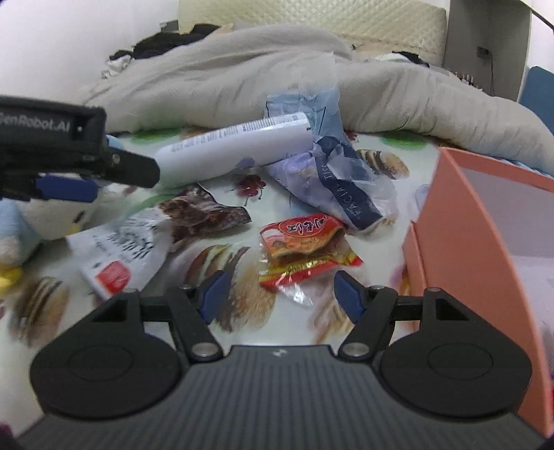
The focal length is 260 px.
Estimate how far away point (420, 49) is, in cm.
125.6
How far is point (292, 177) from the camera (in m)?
0.29
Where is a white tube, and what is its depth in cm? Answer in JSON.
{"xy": [266, 141], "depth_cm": 30.8}
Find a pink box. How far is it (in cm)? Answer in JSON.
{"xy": [483, 225], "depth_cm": 11.2}
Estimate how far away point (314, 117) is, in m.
0.37
